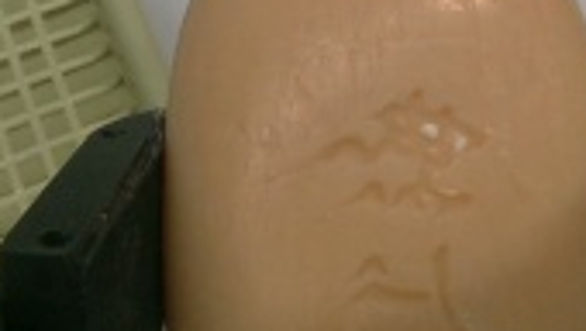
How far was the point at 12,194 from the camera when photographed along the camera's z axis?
181 mm

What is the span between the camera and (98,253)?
7.1 centimetres

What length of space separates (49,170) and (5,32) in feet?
0.14

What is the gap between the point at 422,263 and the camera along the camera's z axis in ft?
0.25

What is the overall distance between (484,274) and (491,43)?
0.98 inches

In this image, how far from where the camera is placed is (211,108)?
83mm

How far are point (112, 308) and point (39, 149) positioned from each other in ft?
0.40

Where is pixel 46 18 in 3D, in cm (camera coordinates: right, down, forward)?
(-6.6, -3.9, 19.9)

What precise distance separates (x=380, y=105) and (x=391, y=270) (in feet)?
0.06

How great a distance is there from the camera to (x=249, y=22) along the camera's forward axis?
3.27 inches

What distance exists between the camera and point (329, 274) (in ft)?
0.25

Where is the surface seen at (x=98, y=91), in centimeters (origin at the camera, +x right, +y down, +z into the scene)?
(-4.9, -1.9, 19.1)

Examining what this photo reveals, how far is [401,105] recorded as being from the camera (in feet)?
0.26

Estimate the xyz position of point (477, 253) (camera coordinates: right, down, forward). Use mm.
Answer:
(19, 9, 76)

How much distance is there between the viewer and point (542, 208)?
3.06 inches

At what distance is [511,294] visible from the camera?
7.6 cm
